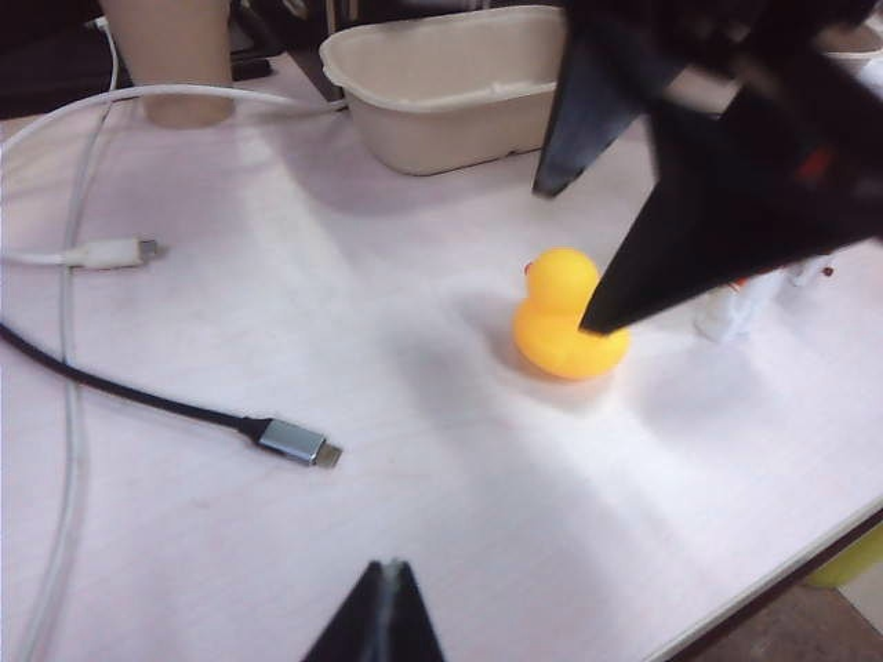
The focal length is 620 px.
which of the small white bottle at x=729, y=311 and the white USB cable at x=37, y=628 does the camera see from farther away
The small white bottle
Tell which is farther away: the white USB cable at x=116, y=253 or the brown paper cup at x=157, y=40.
The brown paper cup
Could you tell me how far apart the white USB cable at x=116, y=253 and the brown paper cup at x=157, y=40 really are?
Approximately 135 mm
